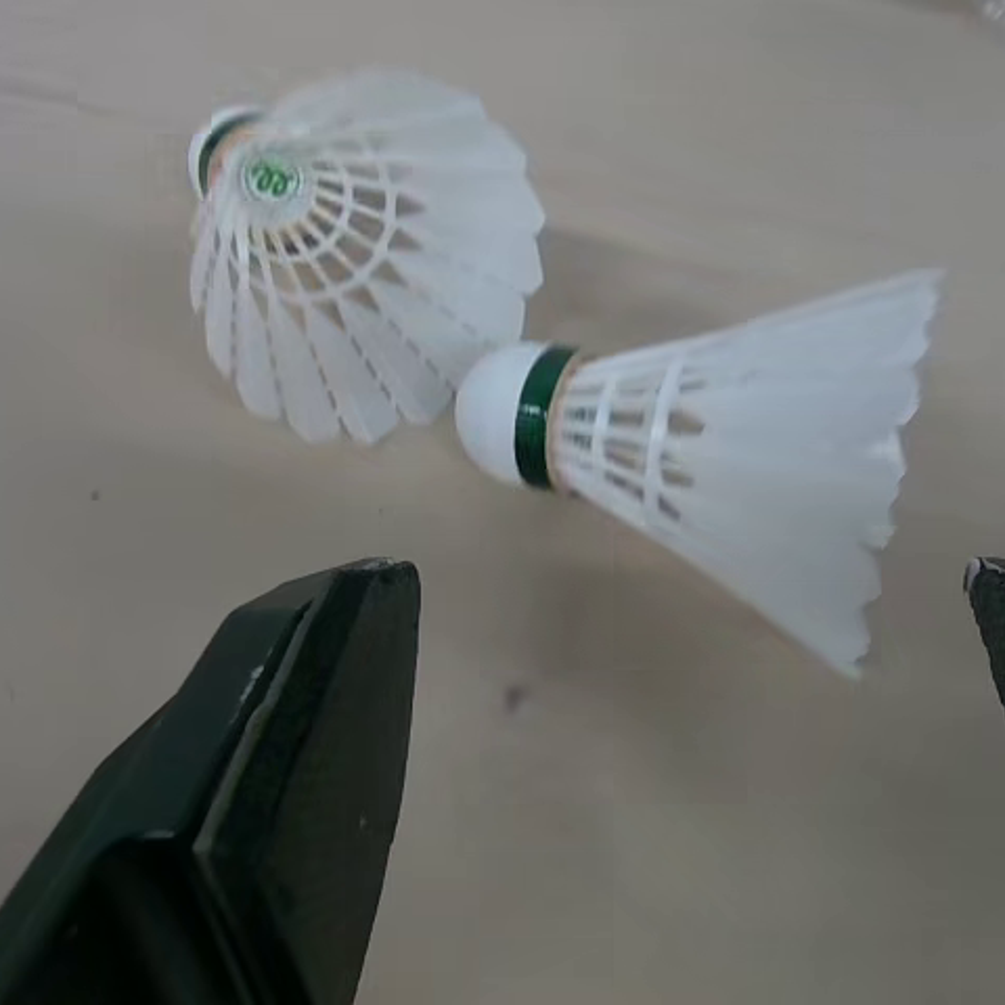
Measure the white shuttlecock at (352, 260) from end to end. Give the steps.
Real size ≈ 7.2 cm
Endpoints: (195, 304), (541, 208)
Size in the image = √((541 − 195)² + (304 − 208)²) = 359 px
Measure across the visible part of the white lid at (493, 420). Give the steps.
Real size ≈ 2.1 cm
Endpoints: (484, 469), (507, 348)
Size in the image = √((507 − 484)² + (469 − 348)²) = 123 px
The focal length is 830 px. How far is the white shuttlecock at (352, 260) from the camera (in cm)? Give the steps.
Distance from the camera = focal length × real size ÷ size in the image = 830 × 7.2 ÷ 359 = 16.6 cm
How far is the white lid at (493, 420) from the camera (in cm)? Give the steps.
Distance from the camera = focal length × real size ÷ size in the image = 830 × 2.1 ÷ 123 = 14.2 cm
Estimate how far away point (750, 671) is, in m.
0.13
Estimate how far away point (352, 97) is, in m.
0.16
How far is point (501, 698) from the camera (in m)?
0.12
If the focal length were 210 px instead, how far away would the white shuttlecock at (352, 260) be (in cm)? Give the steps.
Distance from the camera = focal length × real size ÷ size in the image = 210 × 7.2 ÷ 359 = 4.2 cm
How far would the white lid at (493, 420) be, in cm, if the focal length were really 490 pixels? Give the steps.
Distance from the camera = focal length × real size ÷ size in the image = 490 × 2.1 ÷ 123 = 8.4 cm
